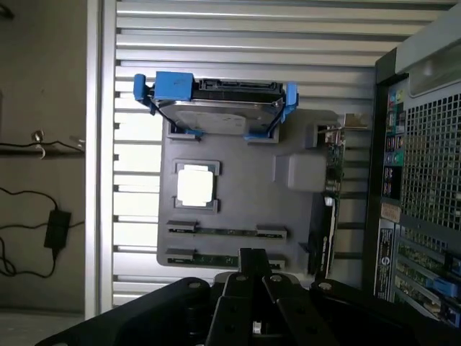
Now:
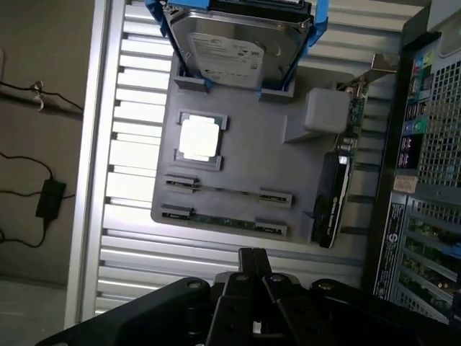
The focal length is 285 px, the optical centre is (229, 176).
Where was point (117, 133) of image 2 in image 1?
[118, 185]
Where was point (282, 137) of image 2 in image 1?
[272, 176]
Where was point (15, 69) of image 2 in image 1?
[12, 106]
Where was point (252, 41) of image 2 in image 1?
[233, 114]
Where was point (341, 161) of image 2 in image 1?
[327, 203]
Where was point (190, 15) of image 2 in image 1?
[175, 103]
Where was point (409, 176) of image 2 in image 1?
[393, 205]
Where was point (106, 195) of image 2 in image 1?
[113, 244]
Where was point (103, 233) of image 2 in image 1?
[114, 279]
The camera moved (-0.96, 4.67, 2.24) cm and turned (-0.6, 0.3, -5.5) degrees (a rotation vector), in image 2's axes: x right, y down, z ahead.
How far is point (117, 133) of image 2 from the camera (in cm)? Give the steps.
Match in image 1: (118, 185)
Lens distortion: small
Corrected for the turn = (118, 185) rotated by (0.6, -0.3, 5.5) degrees = (116, 171)
Parallax in y = 171 - 133 = 38 px
Pixels from centre = 171 - 176 = -5 px
Depth = (focal length * move down - pixels from centre * move ahead) / parallax = (285 * 4.67 - (-5) * 2.24) / 38 = (1330.95 - (-11.2)) / 38 = 1342.15 / 38 = 35.3 cm
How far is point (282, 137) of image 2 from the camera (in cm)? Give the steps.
Match in image 1: (272, 176)
Lens distortion: small
Corrected for the turn = (272, 176) rotated by (0.6, -0.3, 5.5) degrees = (270, 177)
Parallax in y = 177 - 137 = 40 px
Pixels from centre = 177 - 176 = 1 px
Depth = (focal length * move down - pixels from centre * move ahead) / parallax = (285 * 4.67 - 1 * 2.24) / 40 = (1330.95 - 2.24) / 40 = 1328.71 / 40 = 33.2 cm
